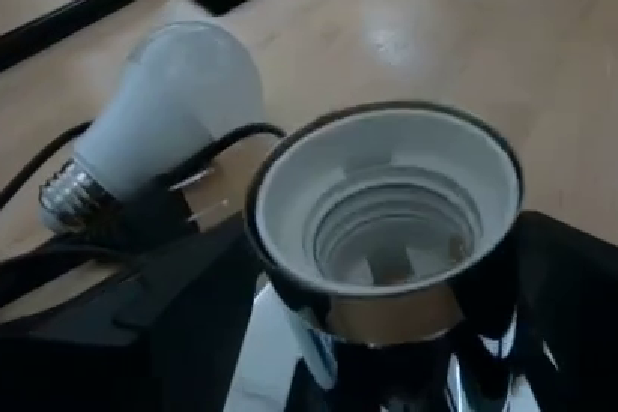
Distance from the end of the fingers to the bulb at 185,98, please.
11.6 centimeters

